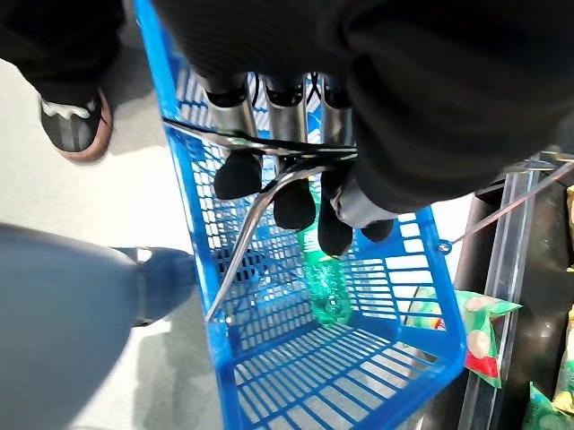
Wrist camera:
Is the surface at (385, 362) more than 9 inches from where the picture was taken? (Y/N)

Y

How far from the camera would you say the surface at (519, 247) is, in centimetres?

62.9 centimetres

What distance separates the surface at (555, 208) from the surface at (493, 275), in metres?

0.235 metres

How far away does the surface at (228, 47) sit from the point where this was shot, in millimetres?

70 millimetres

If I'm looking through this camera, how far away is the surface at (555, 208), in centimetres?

68.3 centimetres

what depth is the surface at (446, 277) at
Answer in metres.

0.341 metres

